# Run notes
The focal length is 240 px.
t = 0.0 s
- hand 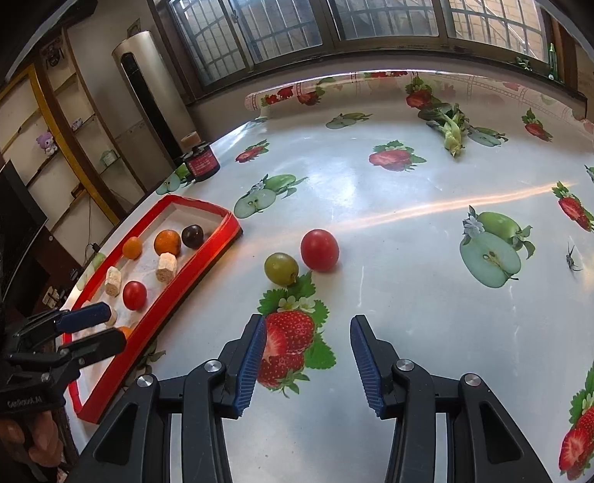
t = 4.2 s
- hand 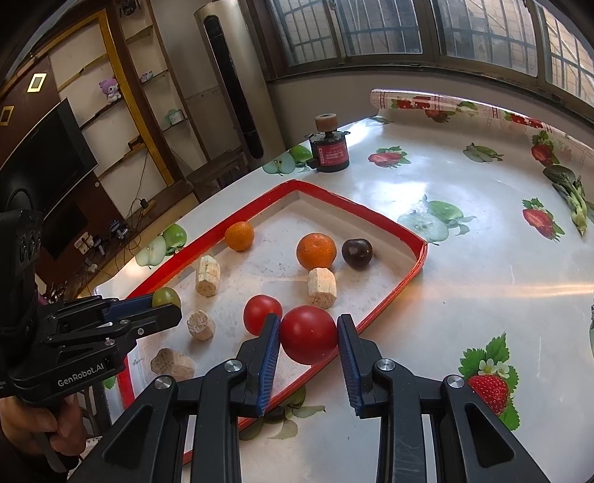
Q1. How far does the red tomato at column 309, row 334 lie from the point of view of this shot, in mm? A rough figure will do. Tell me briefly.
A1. Estimated at 103 mm.

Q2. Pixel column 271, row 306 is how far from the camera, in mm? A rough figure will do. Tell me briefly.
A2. Roughly 181 mm from the viewpoint.

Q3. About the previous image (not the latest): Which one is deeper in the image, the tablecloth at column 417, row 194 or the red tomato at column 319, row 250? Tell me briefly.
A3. The tablecloth is the farther one.

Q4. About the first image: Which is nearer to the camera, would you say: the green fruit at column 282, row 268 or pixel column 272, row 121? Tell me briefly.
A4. The green fruit at column 282, row 268 is the nearer one.

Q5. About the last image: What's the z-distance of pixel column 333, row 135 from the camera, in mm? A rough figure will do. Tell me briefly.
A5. Its depth is about 344 mm.

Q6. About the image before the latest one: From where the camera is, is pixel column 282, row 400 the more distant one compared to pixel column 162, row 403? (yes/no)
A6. Yes.

